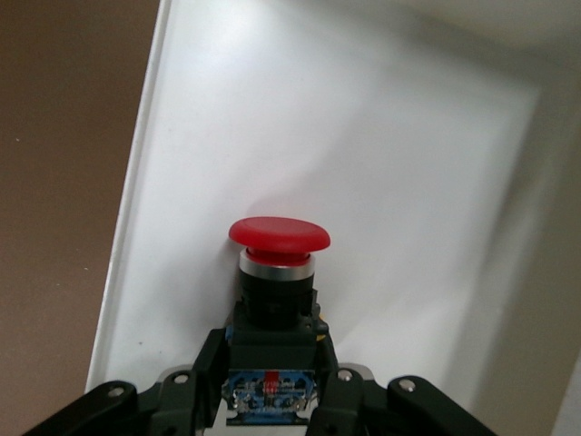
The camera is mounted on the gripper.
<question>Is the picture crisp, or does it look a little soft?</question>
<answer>A little soft and grainy</answer>
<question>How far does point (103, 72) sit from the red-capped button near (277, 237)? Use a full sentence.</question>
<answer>A string stretched from the red-capped button near (277, 237) to point (103, 72) would measure 228 millimeters.</answer>
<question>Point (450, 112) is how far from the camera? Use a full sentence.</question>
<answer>From the viewpoint of this photo, point (450, 112) is 162 millimeters away.</answer>
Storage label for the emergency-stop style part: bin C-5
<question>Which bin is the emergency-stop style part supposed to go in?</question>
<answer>Bin C-5</answer>
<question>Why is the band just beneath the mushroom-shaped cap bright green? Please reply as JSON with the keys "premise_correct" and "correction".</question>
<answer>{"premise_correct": false, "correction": "The band beneath the cap is silver, not green."}</answer>
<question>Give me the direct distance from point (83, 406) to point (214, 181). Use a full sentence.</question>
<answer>distance from point (83, 406) to point (214, 181) is roughly 90 millimeters</answer>
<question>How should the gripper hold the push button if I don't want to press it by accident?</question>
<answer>By its body, keeping off the cap</answer>
